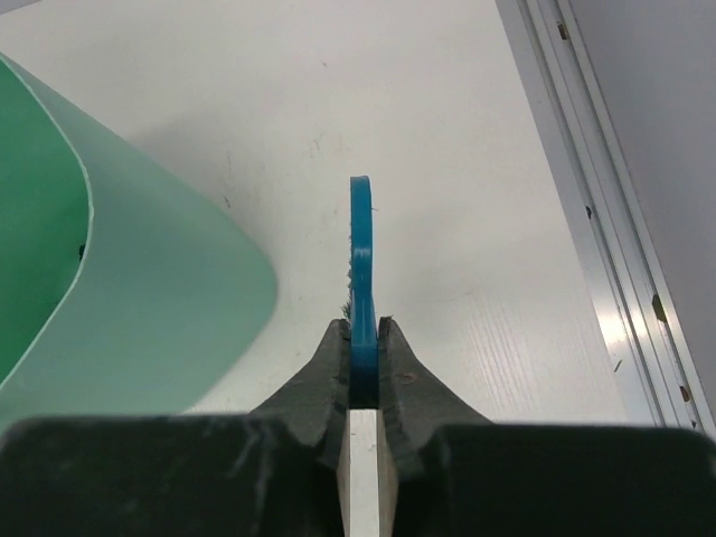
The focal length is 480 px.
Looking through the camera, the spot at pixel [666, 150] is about 14.8 inches away.
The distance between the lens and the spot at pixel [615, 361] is 15.3 inches.
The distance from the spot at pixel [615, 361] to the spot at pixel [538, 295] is 3.3 inches.
